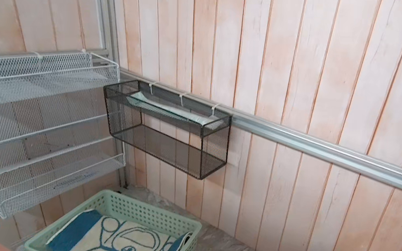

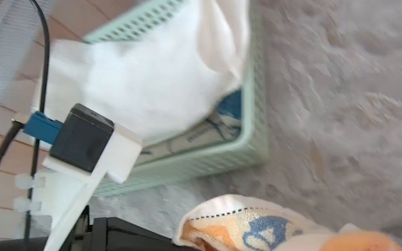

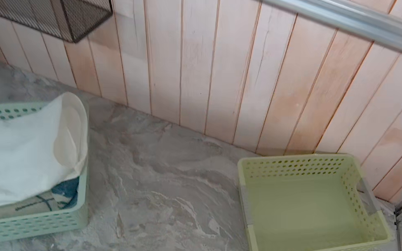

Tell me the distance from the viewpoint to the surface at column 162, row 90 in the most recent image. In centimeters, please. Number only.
71.1
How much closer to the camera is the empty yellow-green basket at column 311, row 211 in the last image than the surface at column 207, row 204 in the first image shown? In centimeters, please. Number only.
29.3
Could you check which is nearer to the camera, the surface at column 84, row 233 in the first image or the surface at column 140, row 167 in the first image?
surface at column 84, row 233 in the first image
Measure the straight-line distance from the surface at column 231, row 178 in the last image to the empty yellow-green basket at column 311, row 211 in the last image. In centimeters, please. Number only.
20.0
